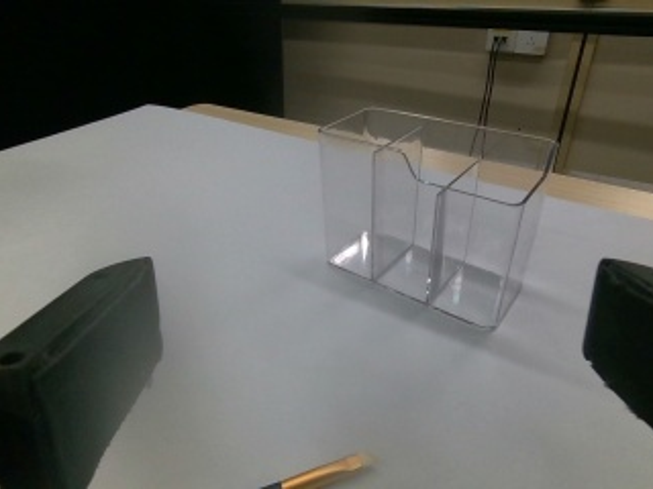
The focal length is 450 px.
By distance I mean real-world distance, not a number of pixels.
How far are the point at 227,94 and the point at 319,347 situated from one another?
59.23 inches

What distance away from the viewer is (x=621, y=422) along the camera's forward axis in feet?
0.677

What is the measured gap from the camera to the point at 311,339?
263 millimetres

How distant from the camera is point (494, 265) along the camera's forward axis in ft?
0.777

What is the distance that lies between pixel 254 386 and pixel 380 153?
0.473 ft

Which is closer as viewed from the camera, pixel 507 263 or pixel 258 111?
pixel 507 263

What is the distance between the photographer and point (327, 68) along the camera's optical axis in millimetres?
1777

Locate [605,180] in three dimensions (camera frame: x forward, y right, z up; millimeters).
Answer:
(1395, 886, 205)

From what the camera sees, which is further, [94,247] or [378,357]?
[94,247]

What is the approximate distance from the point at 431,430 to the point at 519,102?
4.769 feet

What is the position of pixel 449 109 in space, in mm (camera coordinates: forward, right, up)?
(1572, 440, 484)

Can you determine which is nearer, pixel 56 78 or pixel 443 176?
pixel 443 176

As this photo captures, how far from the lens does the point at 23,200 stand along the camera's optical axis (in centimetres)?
43.8

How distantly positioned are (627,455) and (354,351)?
0.135m

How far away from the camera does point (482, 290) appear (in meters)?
0.249

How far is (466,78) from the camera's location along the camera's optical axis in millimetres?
1483

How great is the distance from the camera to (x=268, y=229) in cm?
37.2

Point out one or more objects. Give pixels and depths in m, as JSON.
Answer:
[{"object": "container", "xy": [433, 214], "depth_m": 0.245}]
